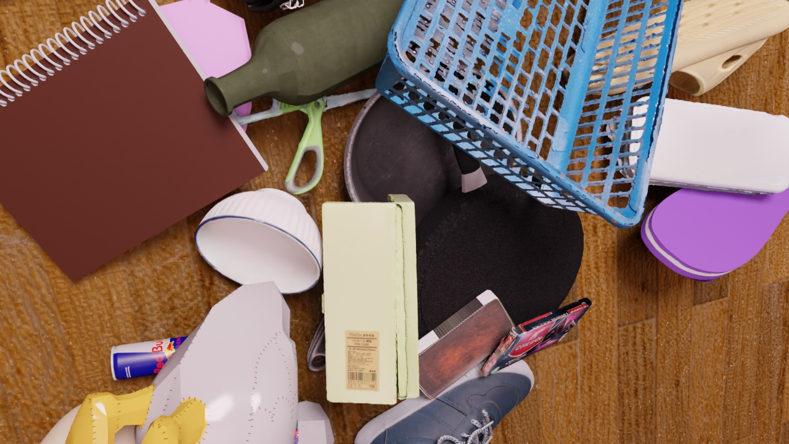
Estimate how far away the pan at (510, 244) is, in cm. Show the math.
Edge pixels: (416, 246), (584, 246)
True size ~ 17.4 cm
Apparent size = 584 - 416 = 168 px
Focal length ~ 570 px
Distance = focal length * true size / apparent size = 570 * 17.4 / 168 = 59.0 cm
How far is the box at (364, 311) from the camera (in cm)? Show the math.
Edge pixels: (366, 203), (372, 404)
True size ~ 19.0 cm
Apparent size = sqrt((372 - 366)**2 + (404 - 203)**2) = 201 px
Distance = focal length * true size / apparent size = 570 * 19.0 / 201 = 53.9 cm
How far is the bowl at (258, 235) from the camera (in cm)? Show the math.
Edge pixels: (194, 240), (321, 240)
True size ~ 11.8 cm
Apparent size = 321 - 194 = 127 px
Distance = focal length * true size / apparent size = 570 * 11.8 / 127 = 53.0 cm
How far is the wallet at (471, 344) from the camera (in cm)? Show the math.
Edge pixels: (419, 383), (508, 314)
True size ~ 12.1 cm
Apparent size = sqrt((508 - 419)**2 + (383 - 314)**2) = 113 px
Distance = focal length * true size / apparent size = 570 * 12.1 / 113 = 61.0 cm
